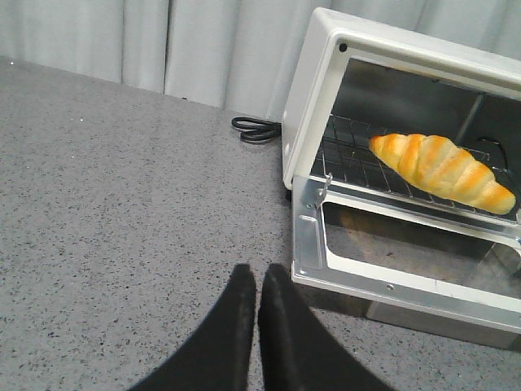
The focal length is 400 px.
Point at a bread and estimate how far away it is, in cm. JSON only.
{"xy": [443, 170], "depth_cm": 40.4}
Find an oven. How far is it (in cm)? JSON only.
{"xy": [313, 106], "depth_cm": 41.2}
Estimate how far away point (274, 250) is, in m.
0.399
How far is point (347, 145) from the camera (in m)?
0.558
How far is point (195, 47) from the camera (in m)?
0.654
